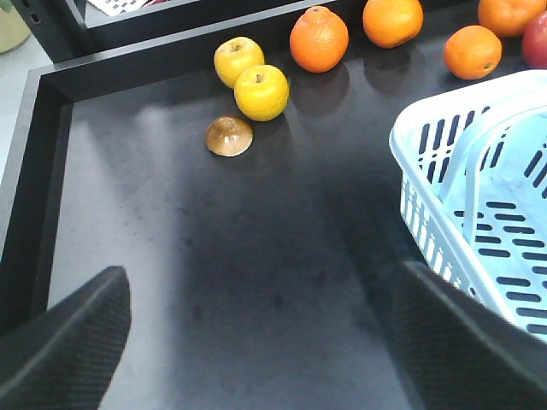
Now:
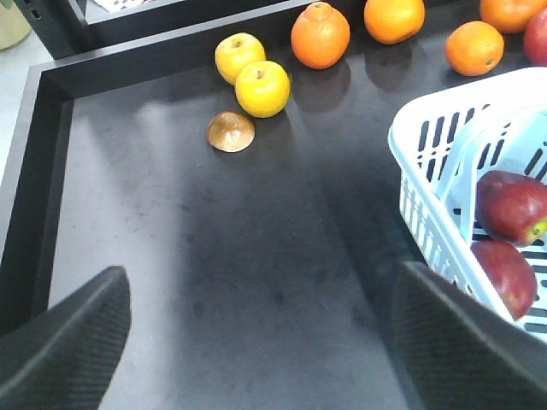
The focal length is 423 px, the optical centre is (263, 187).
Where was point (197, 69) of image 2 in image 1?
[196, 73]
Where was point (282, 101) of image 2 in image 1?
[281, 104]
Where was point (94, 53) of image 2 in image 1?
[93, 57]
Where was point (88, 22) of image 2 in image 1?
[88, 26]
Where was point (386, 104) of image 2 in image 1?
[385, 108]
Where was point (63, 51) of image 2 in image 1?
[62, 55]
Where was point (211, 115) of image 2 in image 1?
[210, 120]
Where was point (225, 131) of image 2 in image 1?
[223, 135]
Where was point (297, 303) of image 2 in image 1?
[297, 307]
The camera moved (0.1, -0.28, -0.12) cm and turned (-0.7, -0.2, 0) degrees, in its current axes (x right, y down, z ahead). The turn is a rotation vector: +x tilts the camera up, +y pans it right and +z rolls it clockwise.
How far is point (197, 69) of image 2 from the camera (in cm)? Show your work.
Same point in image 1: (196, 73)
Lens distortion: small
With the camera's turn undone = (196, 73) rotated by (0.7, 0.2, 0) degrees = (197, 68)
Parallax in y = 68 − 69 = -1 px, too small to triangulate
Estimated depth ≈ 74.3 cm
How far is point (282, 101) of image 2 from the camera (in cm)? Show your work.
Same point in image 1: (281, 104)
Lens distortion: small
With the camera's turn undone = (281, 104) rotated by (0.7, 0.2, 0) degrees = (283, 99)
Parallax in y = 99 − 101 = -2 px, too small to triangulate
Estimated depth ≈ 62.1 cm
